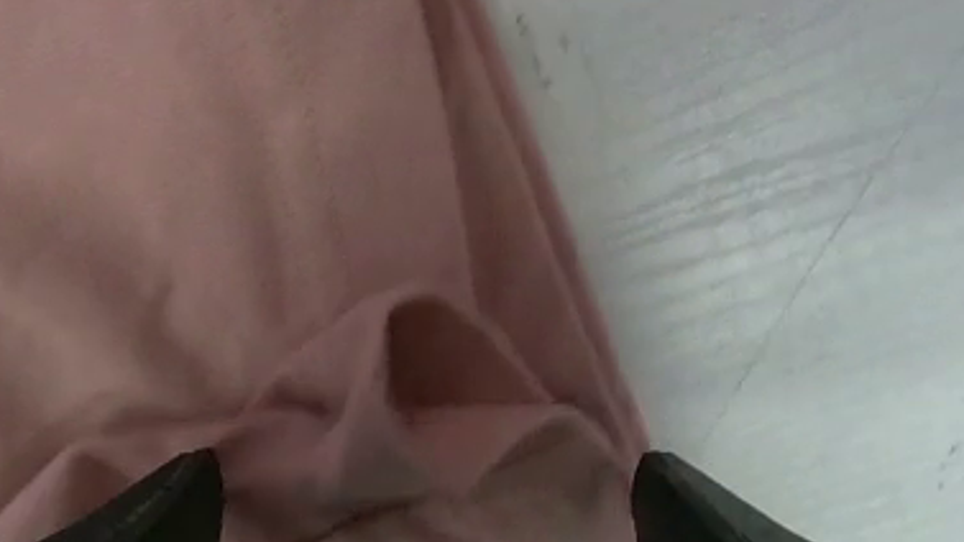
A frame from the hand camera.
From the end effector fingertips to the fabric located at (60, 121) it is 74 mm.
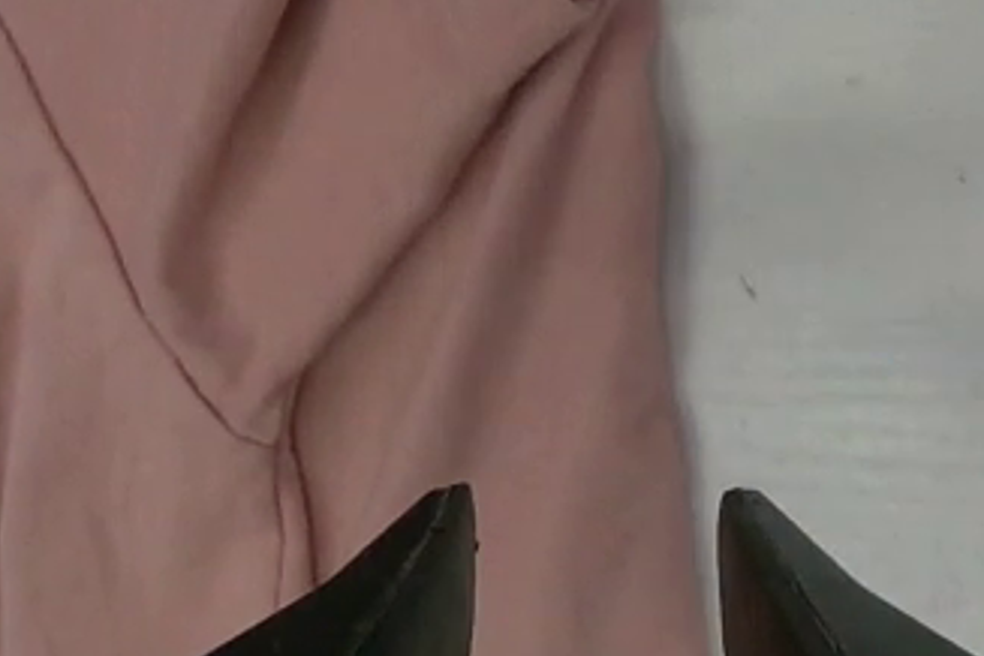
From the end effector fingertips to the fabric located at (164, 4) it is 143 mm.
